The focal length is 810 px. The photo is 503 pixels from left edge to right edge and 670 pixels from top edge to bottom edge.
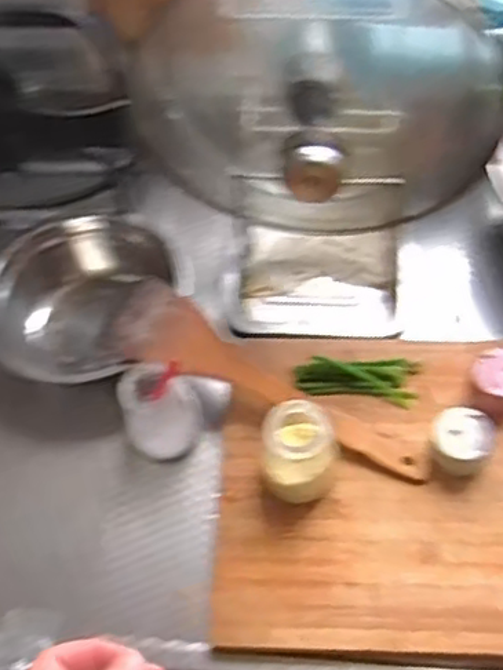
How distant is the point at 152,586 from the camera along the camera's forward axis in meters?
0.701

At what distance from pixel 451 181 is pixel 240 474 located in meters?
0.353

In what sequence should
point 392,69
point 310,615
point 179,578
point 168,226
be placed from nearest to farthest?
point 310,615, point 179,578, point 392,69, point 168,226

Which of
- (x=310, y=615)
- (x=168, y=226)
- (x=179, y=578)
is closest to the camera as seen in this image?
(x=310, y=615)

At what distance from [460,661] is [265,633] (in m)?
0.158

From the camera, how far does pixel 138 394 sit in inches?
27.27

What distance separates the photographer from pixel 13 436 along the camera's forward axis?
80.9cm

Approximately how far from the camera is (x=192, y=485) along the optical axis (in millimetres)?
742

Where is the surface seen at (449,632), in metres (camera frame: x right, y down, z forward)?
(0.159, 0.238, 0.628)

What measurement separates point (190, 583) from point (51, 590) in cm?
12.1

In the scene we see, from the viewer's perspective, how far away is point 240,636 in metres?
0.636

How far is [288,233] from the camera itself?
2.795 ft

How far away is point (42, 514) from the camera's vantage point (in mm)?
741

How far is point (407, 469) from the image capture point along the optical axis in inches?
27.81

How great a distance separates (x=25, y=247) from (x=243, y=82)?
0.849ft

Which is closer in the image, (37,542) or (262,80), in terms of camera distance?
(37,542)

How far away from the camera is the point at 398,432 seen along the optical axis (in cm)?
72.6

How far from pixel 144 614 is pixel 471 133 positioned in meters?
0.526

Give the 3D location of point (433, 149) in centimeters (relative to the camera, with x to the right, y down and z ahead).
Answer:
(17.2, -17.2, 79.3)

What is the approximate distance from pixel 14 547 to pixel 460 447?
0.408 m

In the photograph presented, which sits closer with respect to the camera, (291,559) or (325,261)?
(291,559)

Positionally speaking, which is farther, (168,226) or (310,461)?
(168,226)

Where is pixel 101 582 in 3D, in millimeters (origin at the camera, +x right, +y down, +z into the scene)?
(-131, 217, 695)
